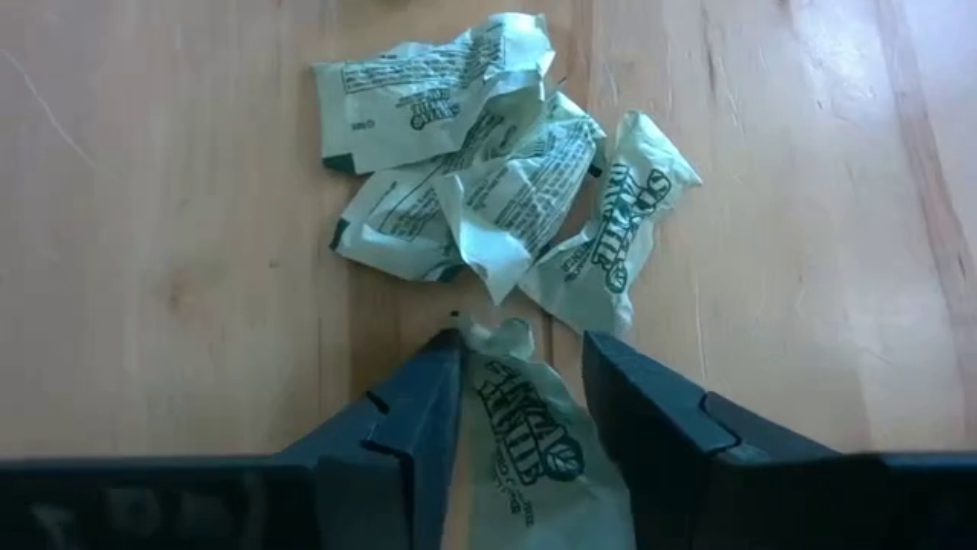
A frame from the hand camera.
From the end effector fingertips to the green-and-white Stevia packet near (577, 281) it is 2 cm.
